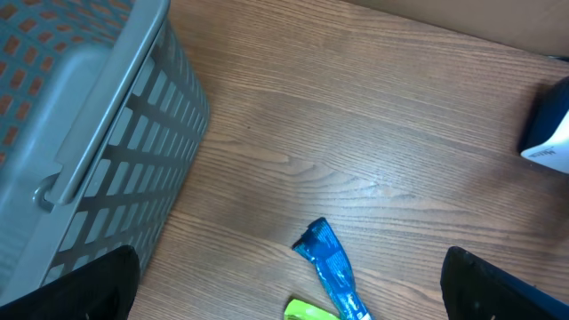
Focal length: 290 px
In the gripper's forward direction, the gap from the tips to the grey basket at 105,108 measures 7.6 centimeters.
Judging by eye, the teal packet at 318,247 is 38.0 centimeters from the camera.
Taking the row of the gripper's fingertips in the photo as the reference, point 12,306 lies below it.
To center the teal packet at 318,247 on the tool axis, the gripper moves 4.3 centimeters to the right and 19.8 centimeters down.
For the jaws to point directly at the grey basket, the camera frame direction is up.
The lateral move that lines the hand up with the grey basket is 9.4 centimeters to the left.
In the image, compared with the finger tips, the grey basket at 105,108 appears higher.
